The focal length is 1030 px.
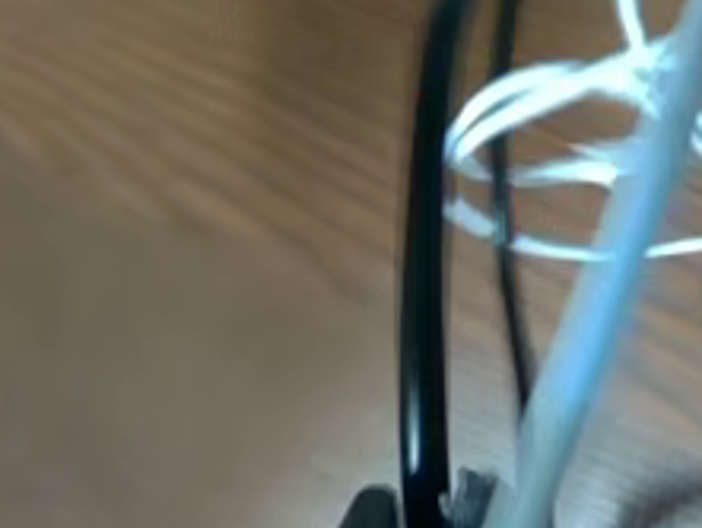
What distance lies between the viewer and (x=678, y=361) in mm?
365

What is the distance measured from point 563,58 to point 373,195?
94 millimetres

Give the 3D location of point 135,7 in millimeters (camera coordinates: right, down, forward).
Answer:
(-100, -120, 482)

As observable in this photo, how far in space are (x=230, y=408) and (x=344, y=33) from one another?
0.167 metres

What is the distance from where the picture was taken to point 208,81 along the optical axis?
46.1cm

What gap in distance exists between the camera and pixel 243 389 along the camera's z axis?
1.470 ft

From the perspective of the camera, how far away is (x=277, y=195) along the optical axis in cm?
44.3

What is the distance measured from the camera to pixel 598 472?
1.236 ft

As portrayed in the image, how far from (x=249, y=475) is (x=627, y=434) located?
6.39 inches

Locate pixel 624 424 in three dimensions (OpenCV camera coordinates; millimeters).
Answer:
(100, 58, 373)

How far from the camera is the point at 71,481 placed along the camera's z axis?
0.489 m

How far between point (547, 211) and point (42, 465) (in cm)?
26.9

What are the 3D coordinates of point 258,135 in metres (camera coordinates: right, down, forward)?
(-0.039, -0.056, 0.449)

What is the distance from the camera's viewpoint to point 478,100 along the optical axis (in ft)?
1.308

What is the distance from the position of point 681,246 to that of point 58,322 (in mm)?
289

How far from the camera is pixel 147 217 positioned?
474 mm

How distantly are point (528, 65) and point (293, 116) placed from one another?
105mm

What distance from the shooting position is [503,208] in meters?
0.391
